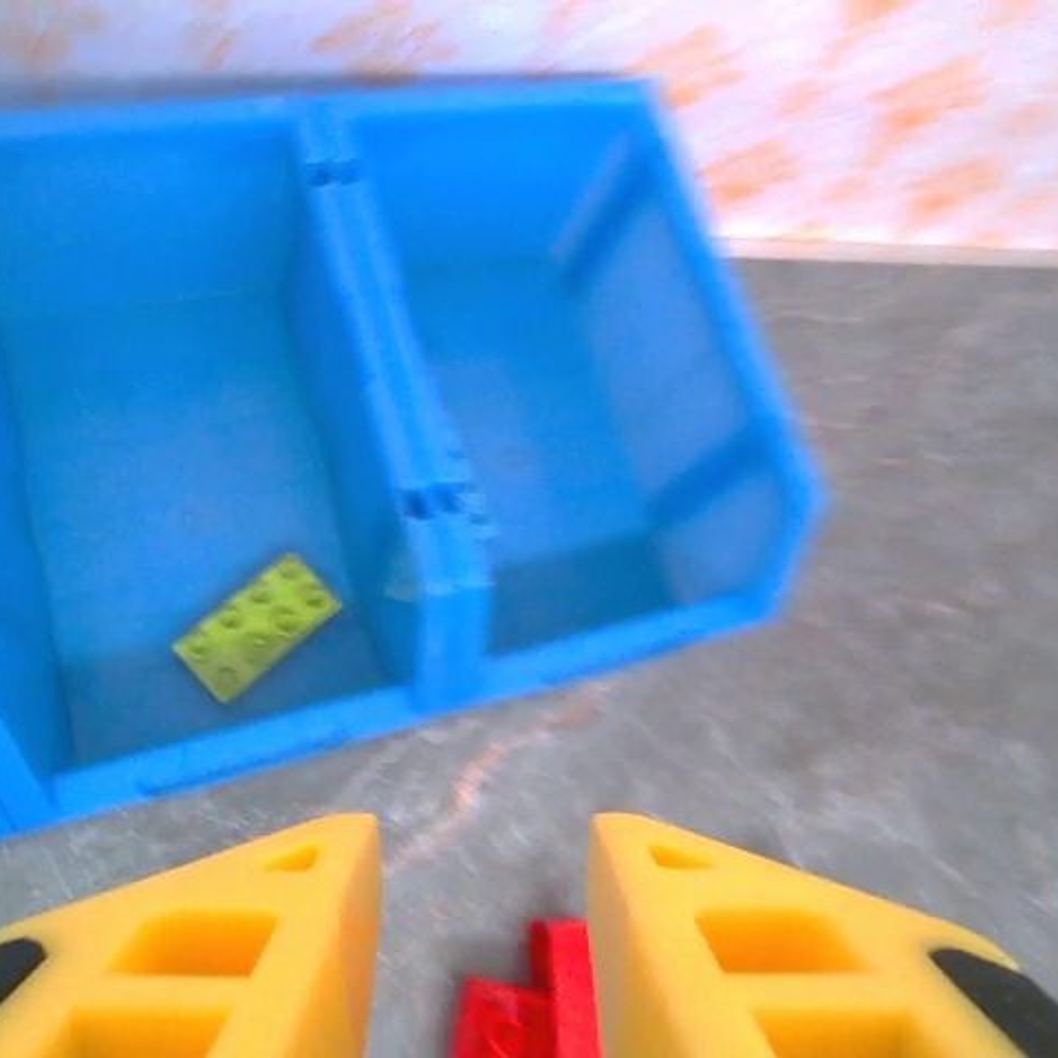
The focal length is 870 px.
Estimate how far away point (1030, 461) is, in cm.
51.8
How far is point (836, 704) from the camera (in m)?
0.435
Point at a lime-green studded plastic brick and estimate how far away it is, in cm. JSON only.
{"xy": [245, 638], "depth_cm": 36.2}
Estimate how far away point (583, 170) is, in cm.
40.6
